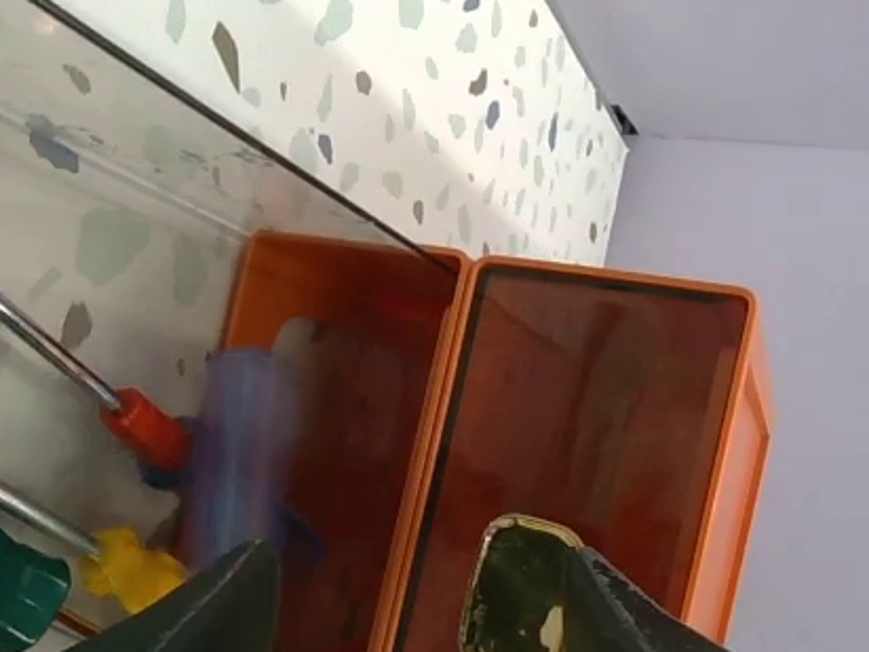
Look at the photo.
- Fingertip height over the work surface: 10.6 cm
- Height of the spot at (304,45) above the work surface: 0.0 cm
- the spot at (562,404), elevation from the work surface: 10.9 cm
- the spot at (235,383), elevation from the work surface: 1.8 cm
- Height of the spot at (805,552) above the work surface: 18.3 cm
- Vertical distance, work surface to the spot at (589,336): 11.2 cm
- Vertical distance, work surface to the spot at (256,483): 2.8 cm
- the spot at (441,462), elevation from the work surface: 8.0 cm
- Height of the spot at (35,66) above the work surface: 0.0 cm
